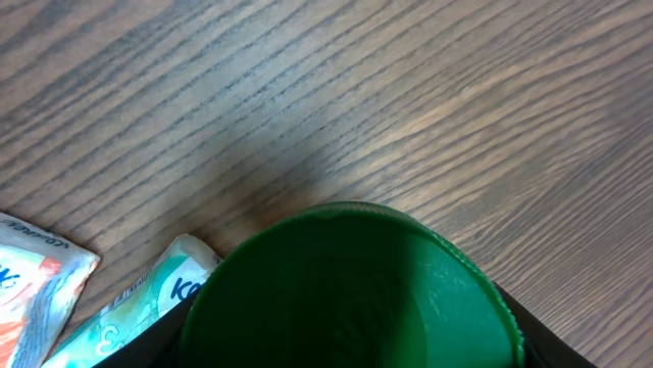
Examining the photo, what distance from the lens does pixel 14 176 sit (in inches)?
5.47

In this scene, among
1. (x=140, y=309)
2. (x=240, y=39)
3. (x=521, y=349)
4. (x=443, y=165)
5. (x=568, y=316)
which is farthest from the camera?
(x=568, y=316)

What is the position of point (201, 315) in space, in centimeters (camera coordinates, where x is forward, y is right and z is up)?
(6.2, -2.4, -2.5)

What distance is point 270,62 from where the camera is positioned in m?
0.15

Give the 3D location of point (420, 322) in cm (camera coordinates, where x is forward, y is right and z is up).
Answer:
(6.1, 1.7, -2.6)

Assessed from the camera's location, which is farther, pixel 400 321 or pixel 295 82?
pixel 295 82

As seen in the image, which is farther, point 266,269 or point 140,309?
point 140,309

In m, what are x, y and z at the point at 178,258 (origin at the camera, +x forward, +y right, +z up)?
(0.129, -0.058, -0.029)

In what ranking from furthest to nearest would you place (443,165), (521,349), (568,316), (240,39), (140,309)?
(568,316), (443,165), (240,39), (140,309), (521,349)

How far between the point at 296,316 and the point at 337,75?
126 mm

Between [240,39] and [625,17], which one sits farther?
[625,17]

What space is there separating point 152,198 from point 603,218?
25.2 cm

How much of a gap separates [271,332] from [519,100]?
0.18 m

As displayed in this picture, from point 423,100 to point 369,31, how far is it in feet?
0.14

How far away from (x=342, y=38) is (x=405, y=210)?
0.300 ft

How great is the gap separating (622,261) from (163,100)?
0.28 m

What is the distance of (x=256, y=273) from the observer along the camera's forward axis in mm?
63

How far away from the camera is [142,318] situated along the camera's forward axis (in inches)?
4.93

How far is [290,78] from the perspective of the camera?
0.516 feet

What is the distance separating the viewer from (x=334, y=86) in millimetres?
162

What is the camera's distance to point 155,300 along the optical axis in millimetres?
126

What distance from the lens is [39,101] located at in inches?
5.45

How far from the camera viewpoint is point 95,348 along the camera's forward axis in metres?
0.12
